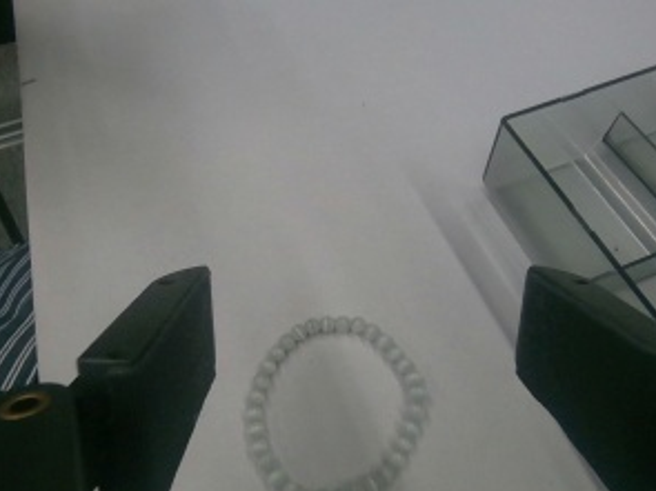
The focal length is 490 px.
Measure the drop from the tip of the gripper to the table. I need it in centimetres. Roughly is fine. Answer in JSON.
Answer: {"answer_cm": 7}
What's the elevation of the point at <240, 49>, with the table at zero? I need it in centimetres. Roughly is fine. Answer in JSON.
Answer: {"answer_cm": 0}
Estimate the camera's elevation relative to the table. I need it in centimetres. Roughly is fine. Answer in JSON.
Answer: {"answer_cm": 18}
